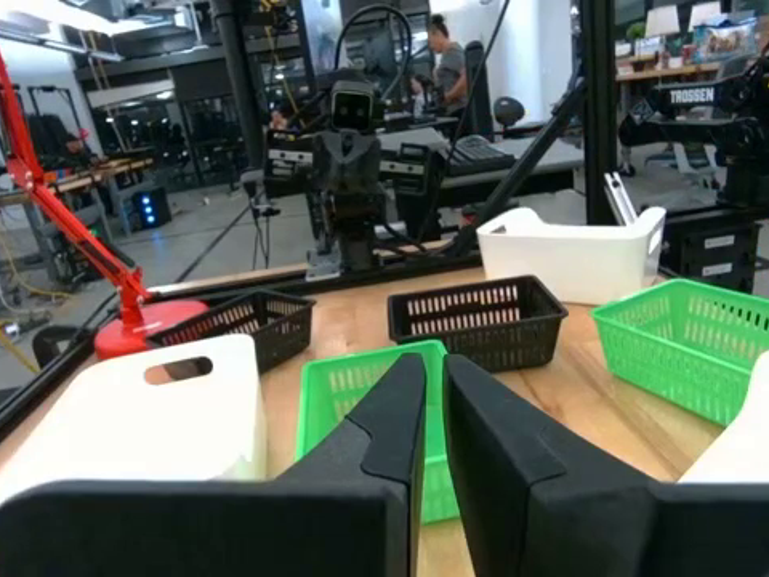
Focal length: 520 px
Input: Could the fingertips reach the black basket at (507, 330) by traveling at most 20in in a straight line?
Output: Yes.
Input: Is the green basket at (673, 355) situated to the left of the gripper?
Output: No.
